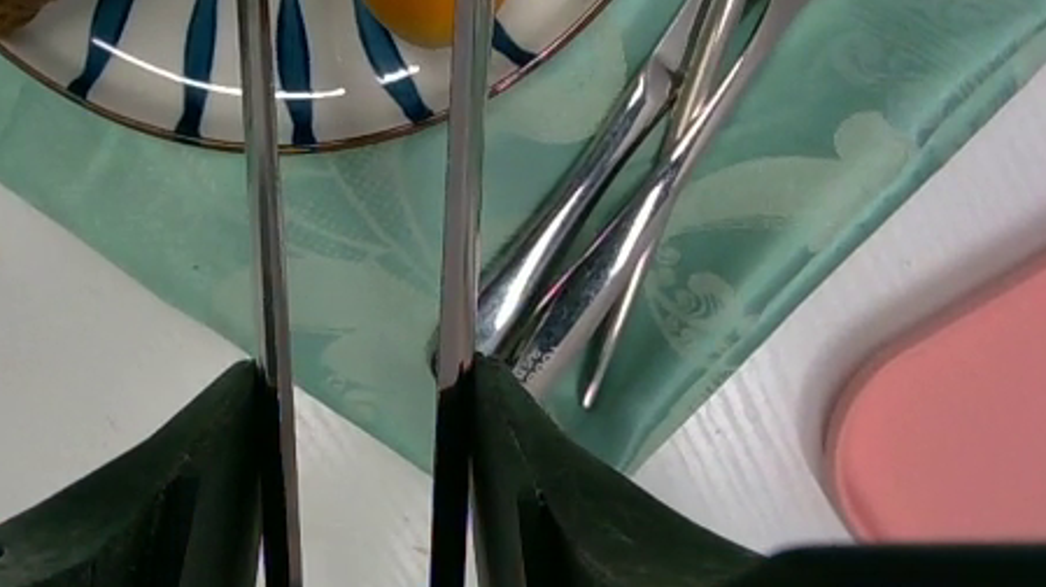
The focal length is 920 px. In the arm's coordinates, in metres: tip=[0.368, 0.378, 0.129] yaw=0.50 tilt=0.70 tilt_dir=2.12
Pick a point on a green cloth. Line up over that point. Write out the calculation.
Green cloth: at (898, 66)
Going straight down, the gripper lands at: (396, 266)
Offset right in the image ≈ 0.117 m
Offset up in the image ≈ 0.050 m
Image right, in the arm's axes = (cos(yaw), sin(yaw)) = (cos(0.50), sin(0.50)) = (0.878, 0.479)
Image up, in the arm's axes = (-sin(yaw), cos(yaw)) = (-0.479, 0.878)
Move = offset right × image right + offset up × image up = 0.117 × (0.878, 0.479) + 0.050 × (-0.479, 0.878) = (0.079, 0.100) m
New position = tip + move = (0.368, 0.378) + (0.079, 0.100) = (0.447, 0.478) m
Length of the move = √(0.079² + 0.100²) = 0.127 m
Lined up to begin with (within 0.02 m)? 0.127 ≥ 0.02, so no
